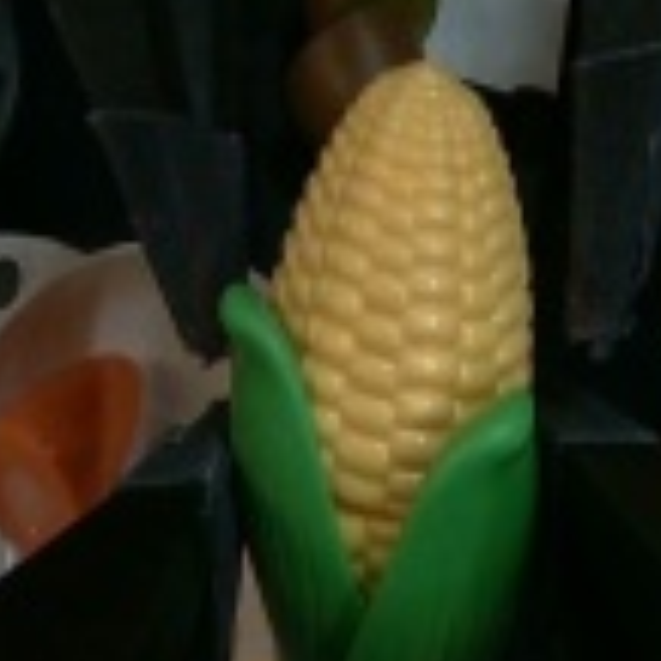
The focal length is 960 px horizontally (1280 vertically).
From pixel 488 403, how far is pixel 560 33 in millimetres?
258

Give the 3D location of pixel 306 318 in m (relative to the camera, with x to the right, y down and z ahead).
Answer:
(-0.003, -0.001, 0.113)

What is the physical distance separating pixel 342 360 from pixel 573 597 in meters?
0.037

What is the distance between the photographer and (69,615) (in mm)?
87

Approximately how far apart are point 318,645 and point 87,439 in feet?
0.505

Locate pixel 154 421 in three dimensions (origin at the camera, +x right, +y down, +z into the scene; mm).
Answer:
(-50, 19, 271)

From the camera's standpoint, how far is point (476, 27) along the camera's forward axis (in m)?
0.344

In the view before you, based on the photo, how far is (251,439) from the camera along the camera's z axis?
4.48 inches

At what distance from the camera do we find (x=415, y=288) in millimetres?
109

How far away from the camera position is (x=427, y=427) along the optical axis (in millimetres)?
108

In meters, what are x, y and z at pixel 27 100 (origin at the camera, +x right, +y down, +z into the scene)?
(-0.106, -0.061, 0.334)

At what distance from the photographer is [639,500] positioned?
0.101 m

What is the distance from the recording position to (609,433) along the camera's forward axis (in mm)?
117

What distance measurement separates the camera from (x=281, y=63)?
0.340m

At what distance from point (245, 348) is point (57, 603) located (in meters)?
0.033

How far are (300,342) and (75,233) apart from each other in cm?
22.7

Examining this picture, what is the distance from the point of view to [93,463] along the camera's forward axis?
0.839ft
